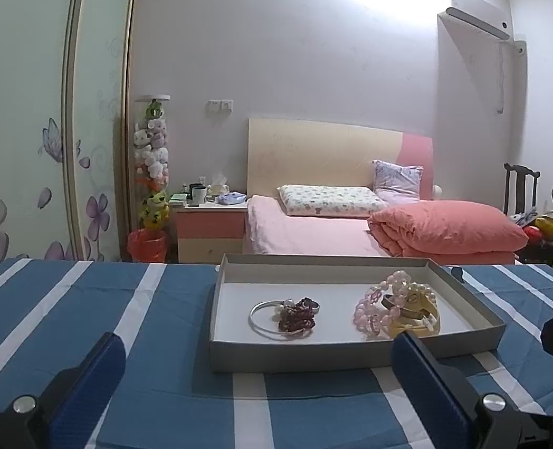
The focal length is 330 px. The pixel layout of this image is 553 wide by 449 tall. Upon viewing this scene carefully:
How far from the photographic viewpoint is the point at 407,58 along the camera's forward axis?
89.08 inches

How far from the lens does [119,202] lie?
2.085m

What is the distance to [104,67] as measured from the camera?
5.289 feet

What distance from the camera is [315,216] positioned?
1.958m

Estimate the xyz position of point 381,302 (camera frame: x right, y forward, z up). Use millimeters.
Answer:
(131, 379, -94)

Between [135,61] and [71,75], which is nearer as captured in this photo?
[71,75]

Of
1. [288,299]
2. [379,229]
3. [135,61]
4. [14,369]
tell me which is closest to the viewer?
[14,369]

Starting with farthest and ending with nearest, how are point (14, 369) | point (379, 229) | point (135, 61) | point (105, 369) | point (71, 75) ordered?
1. point (135, 61)
2. point (379, 229)
3. point (71, 75)
4. point (14, 369)
5. point (105, 369)

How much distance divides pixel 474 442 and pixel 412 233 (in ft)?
4.315

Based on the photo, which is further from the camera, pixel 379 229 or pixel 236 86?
pixel 236 86

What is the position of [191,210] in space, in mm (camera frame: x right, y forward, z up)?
(-535, 2009, 94)

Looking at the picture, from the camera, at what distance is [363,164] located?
7.738ft

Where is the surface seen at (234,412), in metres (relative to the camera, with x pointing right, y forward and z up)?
(-0.032, 0.224, -0.148)

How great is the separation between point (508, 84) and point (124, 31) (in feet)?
11.332

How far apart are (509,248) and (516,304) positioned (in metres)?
1.121

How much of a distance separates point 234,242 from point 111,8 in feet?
5.833

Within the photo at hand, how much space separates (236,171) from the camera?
2329 mm

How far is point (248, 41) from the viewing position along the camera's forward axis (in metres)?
2.090

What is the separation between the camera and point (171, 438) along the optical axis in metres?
0.190

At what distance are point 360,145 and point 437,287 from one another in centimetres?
204.4

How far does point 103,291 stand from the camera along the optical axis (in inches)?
15.29

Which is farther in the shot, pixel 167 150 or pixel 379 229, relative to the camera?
pixel 167 150

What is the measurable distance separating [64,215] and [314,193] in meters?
1.501
